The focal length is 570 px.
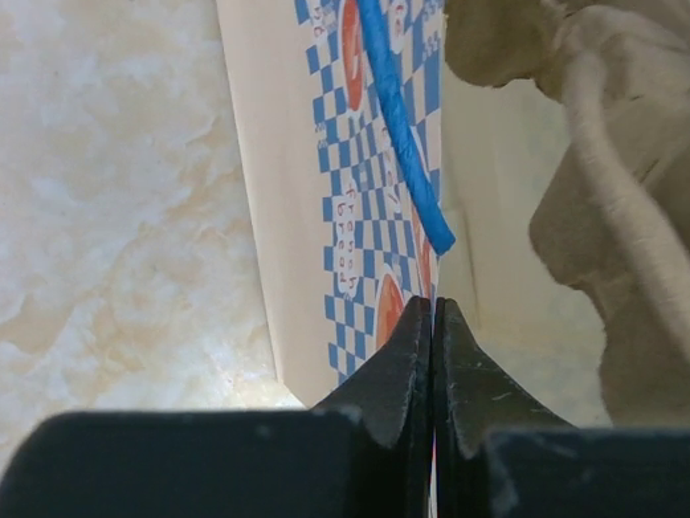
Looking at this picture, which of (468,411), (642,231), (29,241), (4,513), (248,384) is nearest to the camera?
(4,513)

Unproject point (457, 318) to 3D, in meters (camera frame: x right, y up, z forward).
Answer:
(0.025, -0.013, 0.124)

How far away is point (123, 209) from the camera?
1.191 feet

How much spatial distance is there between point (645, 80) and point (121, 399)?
330mm

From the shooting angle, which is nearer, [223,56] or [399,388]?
[399,388]

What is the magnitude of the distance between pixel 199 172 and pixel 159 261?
60 millimetres

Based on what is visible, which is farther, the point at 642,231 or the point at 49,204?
the point at 49,204

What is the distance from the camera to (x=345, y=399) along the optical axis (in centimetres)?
8.5

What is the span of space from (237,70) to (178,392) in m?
0.203

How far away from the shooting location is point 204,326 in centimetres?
37.4

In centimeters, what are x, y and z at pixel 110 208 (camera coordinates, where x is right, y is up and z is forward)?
(-13.6, 3.0, 36.1)

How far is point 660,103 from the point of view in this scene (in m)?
0.149

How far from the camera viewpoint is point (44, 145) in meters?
0.353

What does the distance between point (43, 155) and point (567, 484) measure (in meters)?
0.377

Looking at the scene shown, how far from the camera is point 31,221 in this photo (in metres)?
0.351

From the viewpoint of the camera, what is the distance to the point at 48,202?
0.353 m

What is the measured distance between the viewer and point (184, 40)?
0.372m

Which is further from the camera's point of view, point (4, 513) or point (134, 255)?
point (134, 255)

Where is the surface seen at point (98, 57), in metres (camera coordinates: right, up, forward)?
(-0.144, 0.120, 0.360)

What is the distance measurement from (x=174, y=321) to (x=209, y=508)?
352mm

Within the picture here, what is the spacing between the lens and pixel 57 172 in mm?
354

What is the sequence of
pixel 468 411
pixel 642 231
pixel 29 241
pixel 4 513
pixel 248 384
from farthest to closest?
pixel 248 384 > pixel 29 241 > pixel 642 231 > pixel 468 411 > pixel 4 513
